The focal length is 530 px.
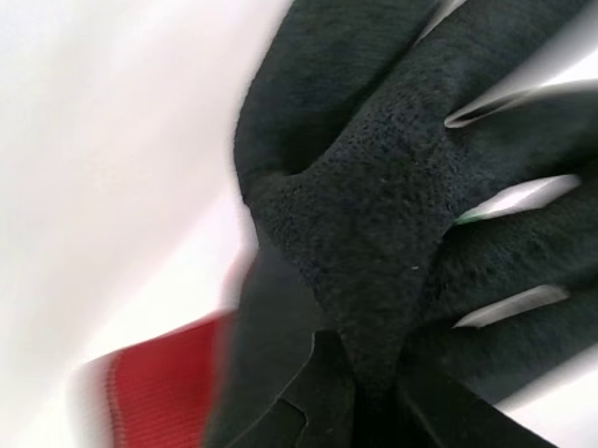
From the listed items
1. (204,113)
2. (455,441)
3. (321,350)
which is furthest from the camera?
(204,113)

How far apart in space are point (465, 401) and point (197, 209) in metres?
0.236

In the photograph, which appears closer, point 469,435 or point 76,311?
point 469,435

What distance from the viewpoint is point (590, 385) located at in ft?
0.961

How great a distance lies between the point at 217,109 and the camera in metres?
0.289

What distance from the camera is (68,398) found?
0.302 meters

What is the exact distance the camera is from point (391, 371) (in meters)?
0.081

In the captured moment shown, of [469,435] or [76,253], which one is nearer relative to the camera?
[469,435]

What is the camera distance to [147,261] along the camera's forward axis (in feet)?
0.960

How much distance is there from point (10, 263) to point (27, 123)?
0.265 feet

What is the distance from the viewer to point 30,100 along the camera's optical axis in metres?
0.304

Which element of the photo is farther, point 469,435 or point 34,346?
point 34,346

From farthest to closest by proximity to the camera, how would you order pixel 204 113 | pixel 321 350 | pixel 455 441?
1. pixel 204 113
2. pixel 321 350
3. pixel 455 441

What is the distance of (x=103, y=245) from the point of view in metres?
0.295

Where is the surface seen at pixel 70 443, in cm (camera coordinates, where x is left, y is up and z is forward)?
(13.5, -13.0, 30.0)

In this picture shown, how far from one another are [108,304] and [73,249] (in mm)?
37

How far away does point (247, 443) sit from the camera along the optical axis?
0.058 m

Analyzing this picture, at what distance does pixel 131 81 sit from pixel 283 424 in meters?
0.270

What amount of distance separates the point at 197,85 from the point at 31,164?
0.106m

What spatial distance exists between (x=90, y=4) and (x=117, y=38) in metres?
0.026

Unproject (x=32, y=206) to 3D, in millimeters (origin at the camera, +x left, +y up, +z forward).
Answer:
(152, 10, 301)

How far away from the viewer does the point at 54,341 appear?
299 mm

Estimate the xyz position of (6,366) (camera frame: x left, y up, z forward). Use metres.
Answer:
(0.174, -0.085, 0.305)
